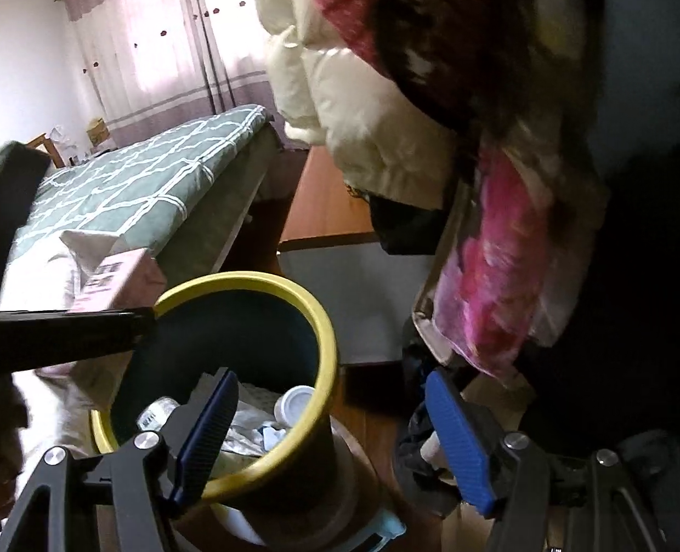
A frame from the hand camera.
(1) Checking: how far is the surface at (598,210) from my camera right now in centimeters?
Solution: 11.7
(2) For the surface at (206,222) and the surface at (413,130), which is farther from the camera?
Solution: surface at (206,222)
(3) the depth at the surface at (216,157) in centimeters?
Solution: 126.6
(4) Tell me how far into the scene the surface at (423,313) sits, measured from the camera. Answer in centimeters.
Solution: 31.8
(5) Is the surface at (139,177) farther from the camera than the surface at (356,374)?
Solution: yes
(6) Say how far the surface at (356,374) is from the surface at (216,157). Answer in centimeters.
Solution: 100.5
